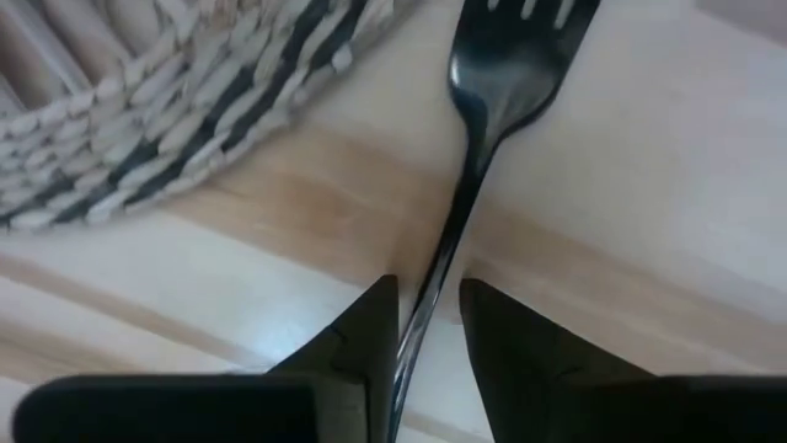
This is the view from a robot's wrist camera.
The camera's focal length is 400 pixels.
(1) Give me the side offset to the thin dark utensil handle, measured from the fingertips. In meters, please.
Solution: Roughly 0.007 m to the left.
